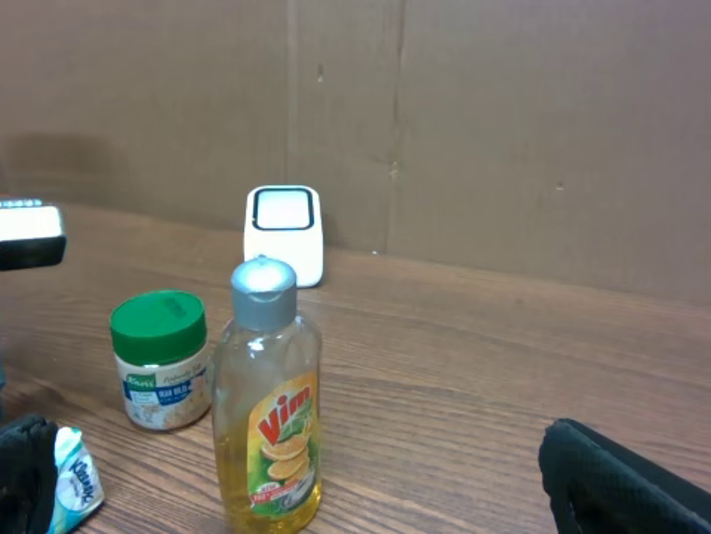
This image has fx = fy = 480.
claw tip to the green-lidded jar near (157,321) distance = 26.2 centimetres
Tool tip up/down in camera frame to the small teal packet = down
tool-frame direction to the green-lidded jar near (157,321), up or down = down
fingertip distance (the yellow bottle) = 13.5 centimetres
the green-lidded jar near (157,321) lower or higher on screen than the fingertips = higher
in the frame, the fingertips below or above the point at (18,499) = above
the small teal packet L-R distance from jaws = 13.7 centimetres left
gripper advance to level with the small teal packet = 12.2 centimetres
